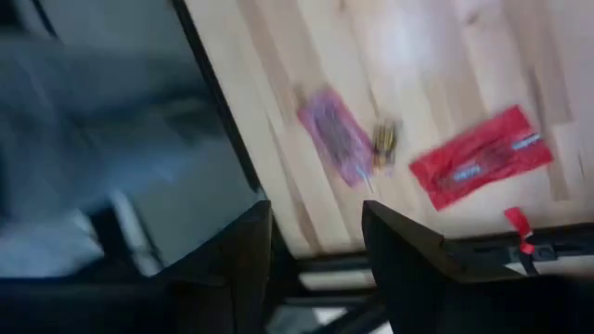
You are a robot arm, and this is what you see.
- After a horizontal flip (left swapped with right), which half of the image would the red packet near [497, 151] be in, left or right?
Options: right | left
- left
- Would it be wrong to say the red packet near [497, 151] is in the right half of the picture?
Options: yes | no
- no
